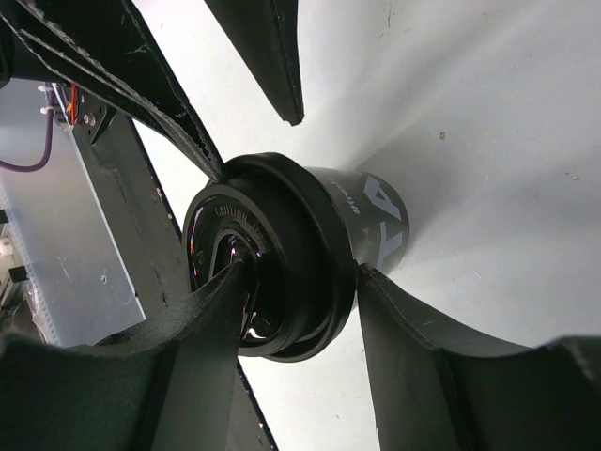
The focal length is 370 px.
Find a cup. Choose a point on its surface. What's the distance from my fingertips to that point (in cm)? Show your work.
Where the fingertips would meet: pixel (301, 269), depth ≈ 14.9 cm
Cup: pixel (376, 221), depth ≈ 16.2 cm
Forward = object depth − fingertip depth = 16.2 − 14.9 = 1.3 cm
Right of the fingertips ≈ 3.3 cm
Down from the fingertips ≈ -2.0 cm
Total distance = √(forward² + right² + down²) = √(1.3² + 3.3² + (-2.0)²) = 4.1 cm
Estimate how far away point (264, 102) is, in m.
0.26
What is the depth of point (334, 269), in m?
0.13
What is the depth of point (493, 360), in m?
0.04
